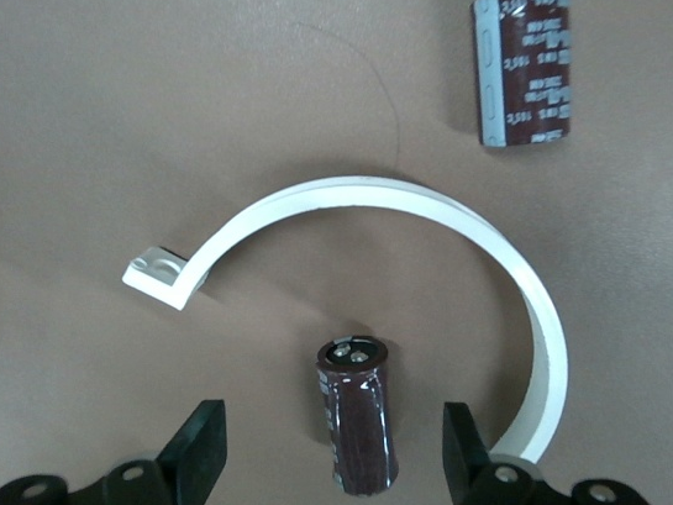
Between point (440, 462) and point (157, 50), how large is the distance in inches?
8.44

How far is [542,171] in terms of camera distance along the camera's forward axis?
178 mm

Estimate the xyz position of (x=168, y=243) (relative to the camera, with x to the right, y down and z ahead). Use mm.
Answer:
(-70, -4, 205)

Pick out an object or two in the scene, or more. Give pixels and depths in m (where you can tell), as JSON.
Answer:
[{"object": "dark brown electrolytic capacitor", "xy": [359, 414], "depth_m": 0.188}, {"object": "white half ring", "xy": [372, 195]}]

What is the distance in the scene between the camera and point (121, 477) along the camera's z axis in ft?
0.366

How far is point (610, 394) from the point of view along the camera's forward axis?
0.203m

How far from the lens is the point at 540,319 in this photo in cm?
17.1

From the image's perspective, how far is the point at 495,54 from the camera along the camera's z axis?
0.481 ft

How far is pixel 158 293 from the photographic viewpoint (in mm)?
184

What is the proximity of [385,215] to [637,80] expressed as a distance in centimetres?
10.3

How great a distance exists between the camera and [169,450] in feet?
0.410

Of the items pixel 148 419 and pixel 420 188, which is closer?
pixel 420 188

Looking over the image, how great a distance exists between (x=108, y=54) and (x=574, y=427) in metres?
0.249

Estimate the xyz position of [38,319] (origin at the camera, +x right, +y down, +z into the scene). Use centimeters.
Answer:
(-13.5, 3.0, 22.4)

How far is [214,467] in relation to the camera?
0.147 m

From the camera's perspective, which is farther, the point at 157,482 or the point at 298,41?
the point at 298,41

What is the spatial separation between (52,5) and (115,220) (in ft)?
0.268

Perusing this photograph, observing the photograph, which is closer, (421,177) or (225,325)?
(421,177)
